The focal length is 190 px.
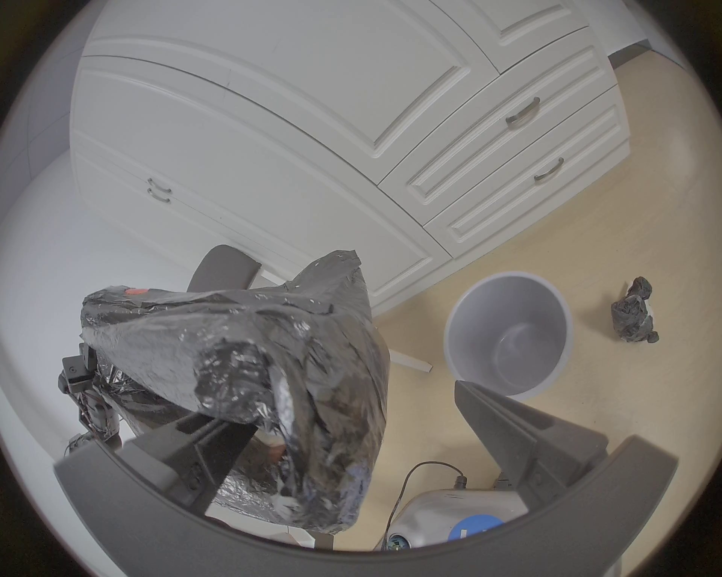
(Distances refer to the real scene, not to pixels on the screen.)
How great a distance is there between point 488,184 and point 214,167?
0.746 m

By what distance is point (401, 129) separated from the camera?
346 mm

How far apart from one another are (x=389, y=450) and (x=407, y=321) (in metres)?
0.505

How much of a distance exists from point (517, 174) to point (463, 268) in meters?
0.372

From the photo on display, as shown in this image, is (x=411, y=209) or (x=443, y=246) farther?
(x=443, y=246)

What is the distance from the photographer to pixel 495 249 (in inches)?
23.23

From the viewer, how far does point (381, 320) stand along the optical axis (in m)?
0.936

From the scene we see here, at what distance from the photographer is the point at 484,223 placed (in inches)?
20.16

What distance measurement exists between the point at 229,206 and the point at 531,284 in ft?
2.576

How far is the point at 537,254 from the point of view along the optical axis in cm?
45.5

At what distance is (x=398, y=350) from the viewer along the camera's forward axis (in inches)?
30.14

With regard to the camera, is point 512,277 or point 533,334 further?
point 533,334

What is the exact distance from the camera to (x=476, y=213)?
49.0 cm

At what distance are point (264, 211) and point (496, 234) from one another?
0.733 meters

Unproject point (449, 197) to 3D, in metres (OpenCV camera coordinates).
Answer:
(0.239, -0.246, 0.465)

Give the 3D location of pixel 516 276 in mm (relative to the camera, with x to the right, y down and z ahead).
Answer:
(281, -23, 290)

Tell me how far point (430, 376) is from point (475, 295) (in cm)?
36.5

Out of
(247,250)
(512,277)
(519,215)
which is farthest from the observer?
(247,250)

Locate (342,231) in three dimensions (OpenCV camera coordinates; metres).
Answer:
(-0.053, -0.175, 0.577)

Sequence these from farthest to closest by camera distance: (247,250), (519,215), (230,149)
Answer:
(247,250) > (519,215) > (230,149)

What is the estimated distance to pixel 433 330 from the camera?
670mm

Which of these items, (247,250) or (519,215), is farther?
(247,250)

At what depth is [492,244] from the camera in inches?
22.67
